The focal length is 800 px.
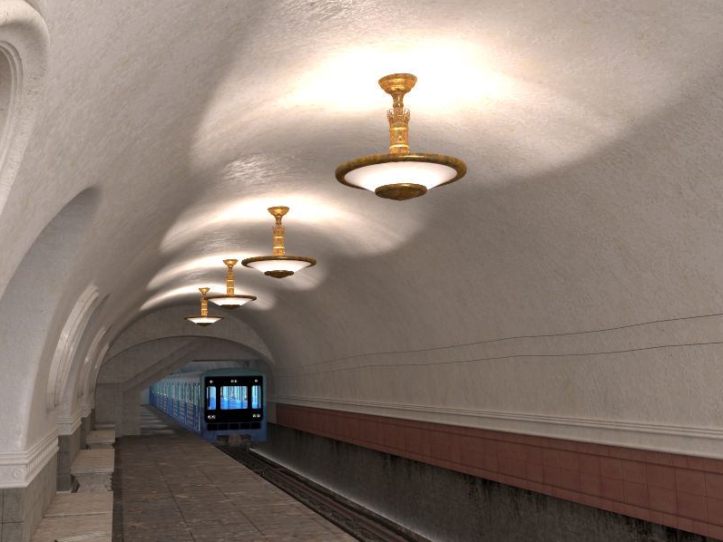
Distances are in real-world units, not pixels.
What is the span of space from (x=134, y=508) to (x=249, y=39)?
8.18 meters

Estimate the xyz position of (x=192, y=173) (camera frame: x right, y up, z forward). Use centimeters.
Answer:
(-152, 88, 717)

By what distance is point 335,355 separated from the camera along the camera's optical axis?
18.1 metres

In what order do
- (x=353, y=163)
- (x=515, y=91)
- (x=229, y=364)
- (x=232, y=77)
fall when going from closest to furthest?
(x=232, y=77), (x=353, y=163), (x=515, y=91), (x=229, y=364)

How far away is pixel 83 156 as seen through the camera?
371 cm

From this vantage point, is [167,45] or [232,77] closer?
[167,45]

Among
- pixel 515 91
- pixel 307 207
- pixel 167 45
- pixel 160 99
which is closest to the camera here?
pixel 167 45

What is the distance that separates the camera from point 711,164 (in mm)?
5910

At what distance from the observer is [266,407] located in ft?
86.6

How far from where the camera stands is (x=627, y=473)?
8.15m

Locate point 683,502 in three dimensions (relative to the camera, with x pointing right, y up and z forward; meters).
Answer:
(2.90, -2.09, 7.36)

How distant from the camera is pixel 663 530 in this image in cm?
777

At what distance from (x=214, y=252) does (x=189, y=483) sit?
3.99 m

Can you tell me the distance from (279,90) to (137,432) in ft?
72.5

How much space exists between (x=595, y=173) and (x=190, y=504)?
24.1 feet

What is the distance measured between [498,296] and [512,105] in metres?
3.87

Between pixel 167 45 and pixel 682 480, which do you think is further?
pixel 682 480

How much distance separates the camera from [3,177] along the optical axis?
228 centimetres

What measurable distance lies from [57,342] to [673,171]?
5.21 meters

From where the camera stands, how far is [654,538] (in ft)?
25.9

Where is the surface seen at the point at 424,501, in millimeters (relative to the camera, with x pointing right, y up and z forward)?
(1054, -3902, 13648)

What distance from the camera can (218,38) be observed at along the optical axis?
4092 millimetres

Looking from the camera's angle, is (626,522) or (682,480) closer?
(682,480)
